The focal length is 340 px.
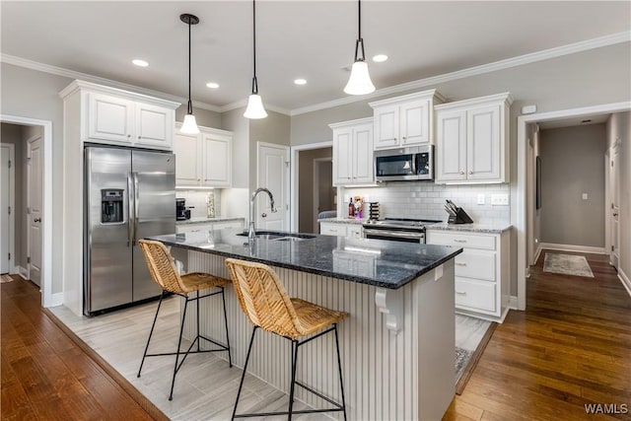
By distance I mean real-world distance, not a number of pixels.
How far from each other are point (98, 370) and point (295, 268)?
1952 millimetres

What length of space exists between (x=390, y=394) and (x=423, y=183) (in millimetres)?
3070

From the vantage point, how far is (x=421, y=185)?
4.34 metres

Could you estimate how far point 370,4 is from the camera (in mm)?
2629

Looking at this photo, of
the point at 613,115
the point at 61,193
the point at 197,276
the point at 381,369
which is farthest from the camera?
the point at 613,115

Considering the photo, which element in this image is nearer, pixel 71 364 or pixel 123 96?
pixel 71 364

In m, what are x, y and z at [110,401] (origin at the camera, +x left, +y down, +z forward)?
(1.28, 1.19, 2.11)

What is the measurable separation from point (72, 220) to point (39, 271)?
1635 mm

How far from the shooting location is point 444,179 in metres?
3.86

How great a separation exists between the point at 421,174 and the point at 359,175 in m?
0.91

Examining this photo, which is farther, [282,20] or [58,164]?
[58,164]

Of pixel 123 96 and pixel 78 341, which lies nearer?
pixel 78 341

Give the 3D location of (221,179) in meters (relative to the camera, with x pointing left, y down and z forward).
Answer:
(1.47, -0.48, 5.30)

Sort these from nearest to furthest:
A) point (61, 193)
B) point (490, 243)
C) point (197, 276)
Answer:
point (197, 276)
point (490, 243)
point (61, 193)

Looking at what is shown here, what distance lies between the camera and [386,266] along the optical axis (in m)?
1.59

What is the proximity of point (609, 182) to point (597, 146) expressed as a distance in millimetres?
1091

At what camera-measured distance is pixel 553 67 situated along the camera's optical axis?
11.5 feet

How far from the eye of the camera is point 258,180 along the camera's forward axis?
17.5ft

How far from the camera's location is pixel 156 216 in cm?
402

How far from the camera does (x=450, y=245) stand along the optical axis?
3.54 m

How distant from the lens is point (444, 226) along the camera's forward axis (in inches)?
144

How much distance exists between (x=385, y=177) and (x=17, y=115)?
13.6 feet

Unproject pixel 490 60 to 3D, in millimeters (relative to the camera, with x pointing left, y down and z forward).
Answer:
(-1917, -1641, 3705)
